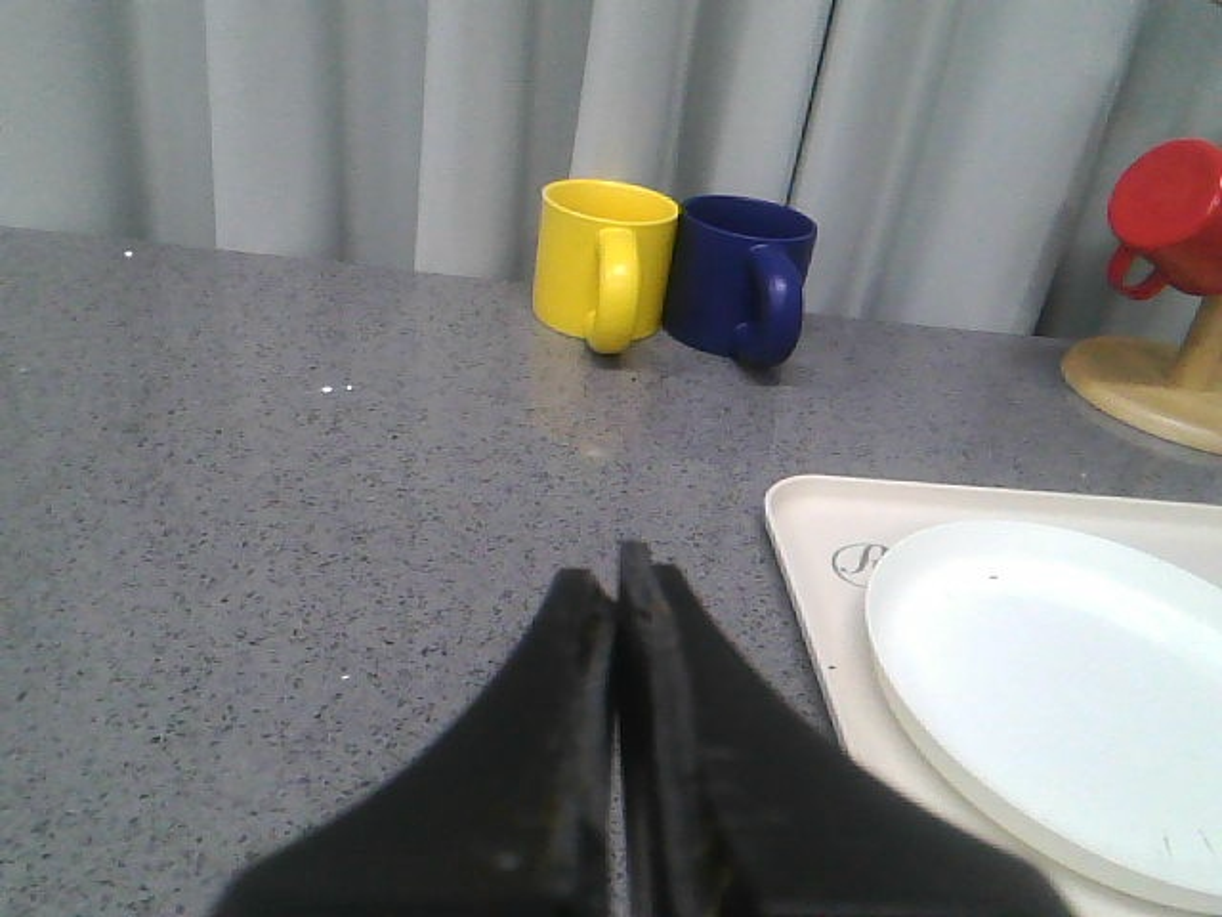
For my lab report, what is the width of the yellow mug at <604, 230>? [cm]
~8.4 cm.
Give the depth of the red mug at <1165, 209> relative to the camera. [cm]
~52.3 cm.
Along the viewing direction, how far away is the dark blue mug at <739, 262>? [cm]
~57.0 cm.
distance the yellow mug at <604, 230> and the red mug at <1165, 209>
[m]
~0.314 m.
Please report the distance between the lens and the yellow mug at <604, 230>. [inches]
~22.0 in.
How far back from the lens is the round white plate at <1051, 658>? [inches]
~15.0 in.
